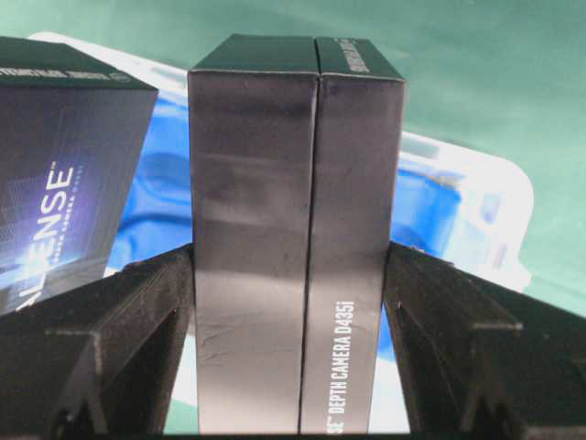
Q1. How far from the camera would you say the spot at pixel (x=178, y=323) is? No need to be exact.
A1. Looking through the camera, the spot at pixel (x=178, y=323) is about 13 cm away.

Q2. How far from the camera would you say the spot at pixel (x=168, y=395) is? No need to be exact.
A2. Looking through the camera, the spot at pixel (x=168, y=395) is about 13 cm away.

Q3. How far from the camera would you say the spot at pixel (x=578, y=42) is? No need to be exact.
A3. Looking through the camera, the spot at pixel (x=578, y=42) is about 45 cm away.

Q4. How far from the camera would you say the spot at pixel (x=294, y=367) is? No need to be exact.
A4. Looking through the camera, the spot at pixel (x=294, y=367) is about 15 cm away.

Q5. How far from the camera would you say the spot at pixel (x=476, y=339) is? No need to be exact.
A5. Looking through the camera, the spot at pixel (x=476, y=339) is about 9 cm away.

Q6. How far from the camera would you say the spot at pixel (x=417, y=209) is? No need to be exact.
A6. Looking through the camera, the spot at pixel (x=417, y=209) is about 46 cm away.

